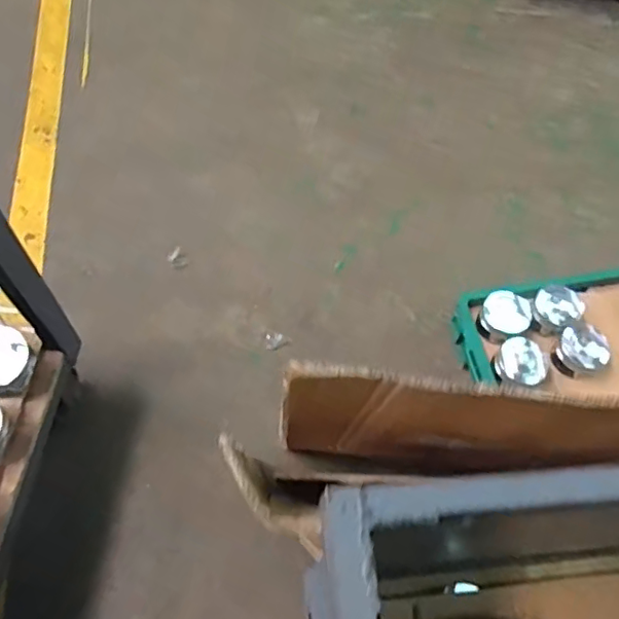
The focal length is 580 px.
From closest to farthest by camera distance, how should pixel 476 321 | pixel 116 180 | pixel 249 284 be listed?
pixel 476 321, pixel 249 284, pixel 116 180

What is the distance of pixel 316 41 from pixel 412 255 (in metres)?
0.65

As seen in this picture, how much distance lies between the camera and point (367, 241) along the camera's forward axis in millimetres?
1245

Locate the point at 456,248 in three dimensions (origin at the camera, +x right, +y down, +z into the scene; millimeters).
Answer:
(320, -134, 1259)

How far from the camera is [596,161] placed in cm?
136.1

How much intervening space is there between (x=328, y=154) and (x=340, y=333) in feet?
1.36

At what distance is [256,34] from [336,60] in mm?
212

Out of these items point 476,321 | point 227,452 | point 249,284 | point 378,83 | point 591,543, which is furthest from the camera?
point 378,83

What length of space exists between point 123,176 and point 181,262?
0.29 m

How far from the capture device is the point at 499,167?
1355 millimetres

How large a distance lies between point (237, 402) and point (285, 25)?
1.00 metres

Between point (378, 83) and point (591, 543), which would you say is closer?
point (591, 543)

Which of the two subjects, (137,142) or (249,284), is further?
(137,142)

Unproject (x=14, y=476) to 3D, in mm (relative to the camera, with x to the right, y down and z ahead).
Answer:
(-400, 227, 782)

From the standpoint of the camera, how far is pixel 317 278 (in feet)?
3.88

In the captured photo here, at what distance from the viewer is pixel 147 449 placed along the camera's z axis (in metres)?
1.05

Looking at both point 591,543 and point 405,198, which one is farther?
point 405,198

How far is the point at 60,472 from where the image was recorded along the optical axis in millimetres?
1003

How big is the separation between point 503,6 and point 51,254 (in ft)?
4.68

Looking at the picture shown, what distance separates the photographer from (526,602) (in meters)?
0.68

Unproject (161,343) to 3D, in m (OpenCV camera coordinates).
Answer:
(-0.287, 0.067, 1.120)

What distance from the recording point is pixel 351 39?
1.50 m

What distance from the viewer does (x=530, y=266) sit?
4.125 feet
